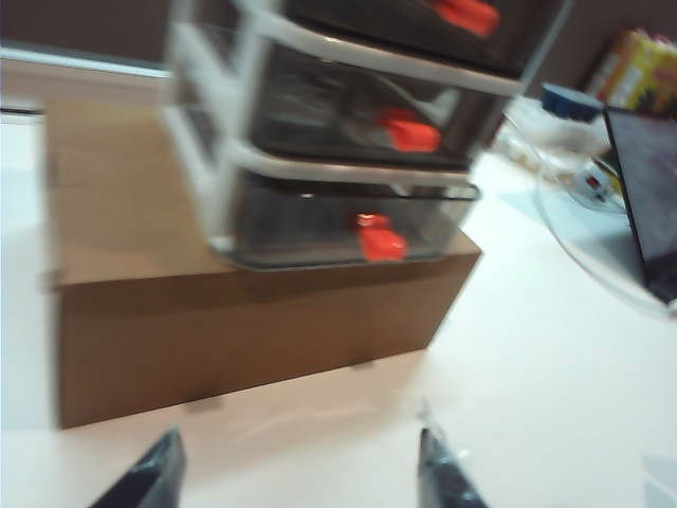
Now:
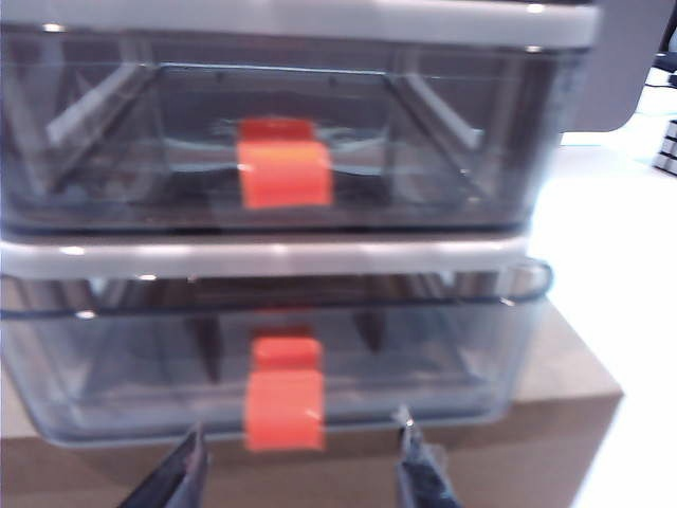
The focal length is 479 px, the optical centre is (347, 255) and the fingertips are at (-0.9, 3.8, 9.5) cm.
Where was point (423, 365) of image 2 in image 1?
[406, 237]
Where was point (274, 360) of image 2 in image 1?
[370, 224]
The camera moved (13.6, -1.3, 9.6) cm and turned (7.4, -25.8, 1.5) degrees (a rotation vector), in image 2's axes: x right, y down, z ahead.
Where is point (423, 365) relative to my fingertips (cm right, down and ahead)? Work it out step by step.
Same point in image 1: (406, 237)
Lens distortion: small
With the camera's turn undone = (406, 237) rotated by (-7.4, 25.8, -1.5) degrees = (657, 297)
Disparity in x = 657 − 423 = 234 px
Pixels from centre = 657 − 347 = 310 px
Depth = (focal length × move right − pixels from centre × move ahead) ÷ disparity = (479 × 13.6 − 310 × 9.6) ÷ 234 = (6514.4 − 2976) ÷ 234 = 3538.4 ÷ 234 = 15.1 cm
Right of the camera = (x − centre x) × depth ÷ focal length = (423 − 347) × 15.1 ÷ 479 = 2.4 cm
Down from the camera = (y − centre y) × depth ÷ focal length = (365 − 255) × 15.1 ÷ 479 = 3.5 cm
Offset = (right, down, depth) − fingertips = (2.4, 3.5, 15.1) − (-0.9, 3.8, 9.5) = (3.3, -0.3, 5.6) cm
Between the fingers? no
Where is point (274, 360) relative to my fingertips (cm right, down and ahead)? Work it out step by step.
Same point in image 1: (370, 224)
Lens distortion: small
With the camera's turn undone = (370, 224) rotated by (-7.4, 25.8, -1.5) degrees = (608, 283)
Disparity in x = 608 − 274 = 334 px
Pixels from centre = 608 − 347 = 261 px
Depth = (focal length × move right − pixels from centre × move ahead) ÷ disparity = (479 × 13.6 − 261 × 9.6) ÷ 334 = (6514.4 − 2505.6) ÷ 334 = 4008.8 ÷ 334 = 12.0 cm
Right of the camera = (x − centre x) × depth ÷ focal length = (274 − 347) × 12.0 ÷ 479 = -1.8 cm
Down from the camera = (y − centre y) × depth ÷ focal length = (360 − 255) × 12.0 ÷ 479 = 2.6 cm
Offset = (right, down, depth) − fingertips = (-1.8, 2.6, 12.0) − (-0.9, 3.8, 9.5) = (-0.9, -1.2, 2.5) cm
Between the fingers? no
